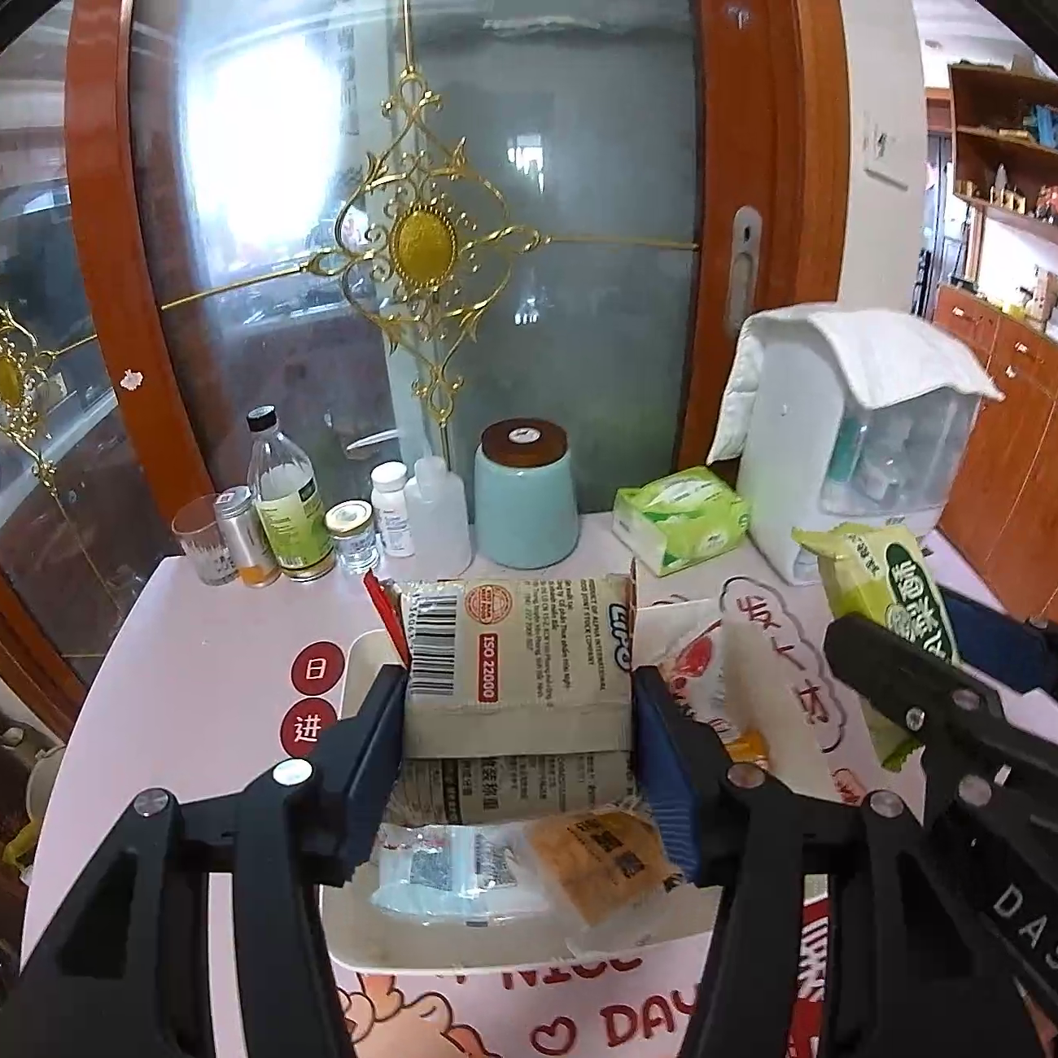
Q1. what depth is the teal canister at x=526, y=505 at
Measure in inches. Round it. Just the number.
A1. 19

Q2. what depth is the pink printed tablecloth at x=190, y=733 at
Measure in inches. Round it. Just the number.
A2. 15

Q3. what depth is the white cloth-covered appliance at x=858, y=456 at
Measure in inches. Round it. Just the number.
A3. 17

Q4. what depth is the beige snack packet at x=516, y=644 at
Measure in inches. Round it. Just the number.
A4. 5

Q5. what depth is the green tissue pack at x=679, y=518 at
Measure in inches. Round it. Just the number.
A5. 20

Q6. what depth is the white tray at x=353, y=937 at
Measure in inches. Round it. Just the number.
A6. 9

